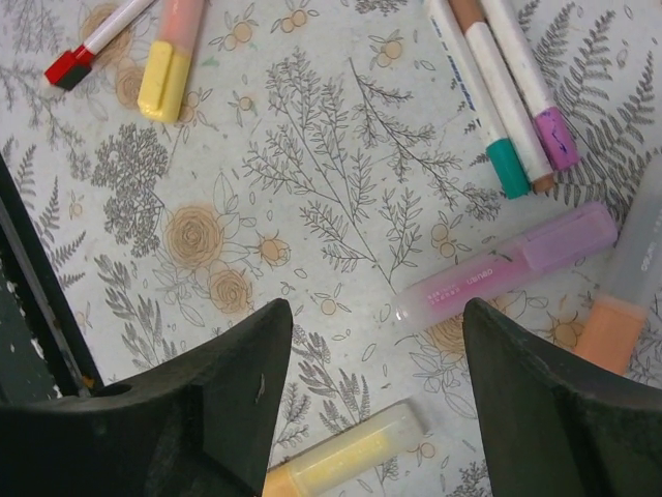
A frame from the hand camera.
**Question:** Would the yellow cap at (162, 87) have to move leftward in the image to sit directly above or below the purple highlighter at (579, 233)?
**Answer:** no

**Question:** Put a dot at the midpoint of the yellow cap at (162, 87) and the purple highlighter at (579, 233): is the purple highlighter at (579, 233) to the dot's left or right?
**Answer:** right

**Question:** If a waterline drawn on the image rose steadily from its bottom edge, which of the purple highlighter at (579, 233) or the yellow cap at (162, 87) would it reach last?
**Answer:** the yellow cap

